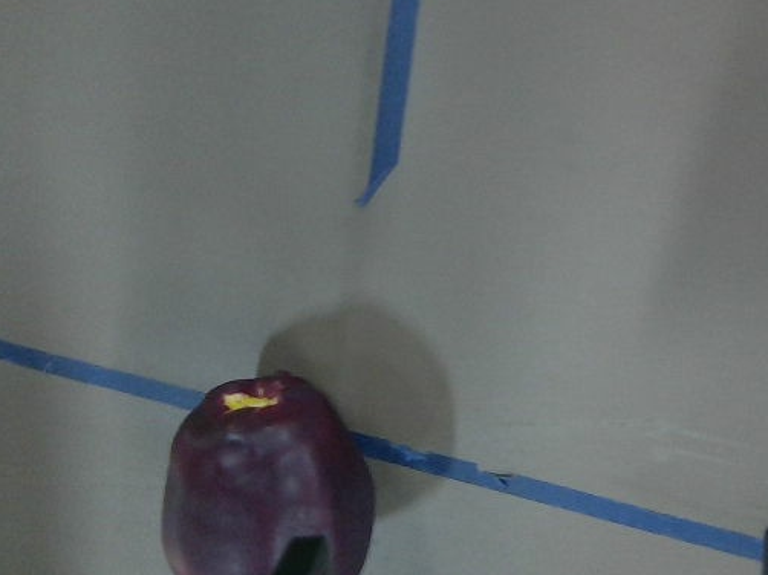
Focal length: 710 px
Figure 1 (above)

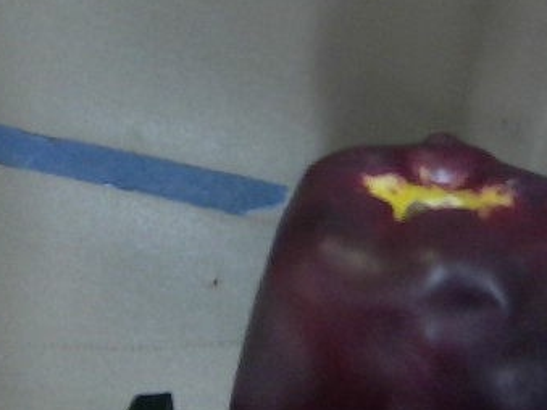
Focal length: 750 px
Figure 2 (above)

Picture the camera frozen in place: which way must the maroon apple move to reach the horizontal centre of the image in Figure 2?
Left
